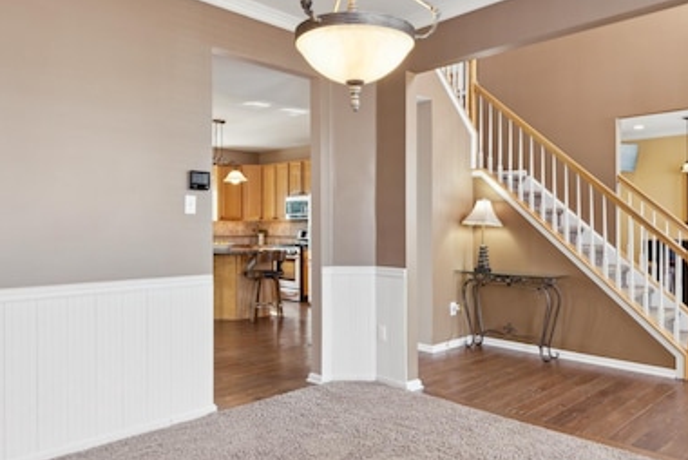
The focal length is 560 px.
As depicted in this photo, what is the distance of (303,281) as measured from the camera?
880 centimetres

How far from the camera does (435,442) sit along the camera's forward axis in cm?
308

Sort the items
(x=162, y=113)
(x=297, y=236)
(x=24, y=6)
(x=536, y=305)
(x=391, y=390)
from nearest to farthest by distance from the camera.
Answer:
(x=24, y=6)
(x=162, y=113)
(x=391, y=390)
(x=536, y=305)
(x=297, y=236)

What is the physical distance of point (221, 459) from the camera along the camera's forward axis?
2.87m

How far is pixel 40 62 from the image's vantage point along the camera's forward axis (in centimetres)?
284

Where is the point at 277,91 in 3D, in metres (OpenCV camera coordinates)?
(-0.69, -1.46, 5.84)

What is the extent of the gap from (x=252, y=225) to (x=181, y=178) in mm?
6819

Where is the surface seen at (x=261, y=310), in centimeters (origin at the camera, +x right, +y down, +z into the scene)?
(-107, 104, 732)

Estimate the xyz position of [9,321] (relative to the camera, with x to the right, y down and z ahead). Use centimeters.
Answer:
(-163, 44, 274)

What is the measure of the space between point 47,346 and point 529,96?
5.93 m

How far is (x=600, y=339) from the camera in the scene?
16.0 feet

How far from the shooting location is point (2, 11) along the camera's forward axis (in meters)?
2.71

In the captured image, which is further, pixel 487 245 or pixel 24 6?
pixel 487 245

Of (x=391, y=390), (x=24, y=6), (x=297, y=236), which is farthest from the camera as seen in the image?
(x=297, y=236)

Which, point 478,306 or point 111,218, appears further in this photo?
point 478,306

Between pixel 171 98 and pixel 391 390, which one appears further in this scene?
pixel 391 390

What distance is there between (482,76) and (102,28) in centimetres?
534

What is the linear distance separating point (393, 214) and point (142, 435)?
2227 millimetres

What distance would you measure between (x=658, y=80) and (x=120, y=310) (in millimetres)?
5682

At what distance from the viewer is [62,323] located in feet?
9.60

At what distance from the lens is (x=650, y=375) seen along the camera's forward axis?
4480 millimetres

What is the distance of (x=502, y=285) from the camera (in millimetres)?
5573

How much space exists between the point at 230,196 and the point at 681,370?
7271 mm
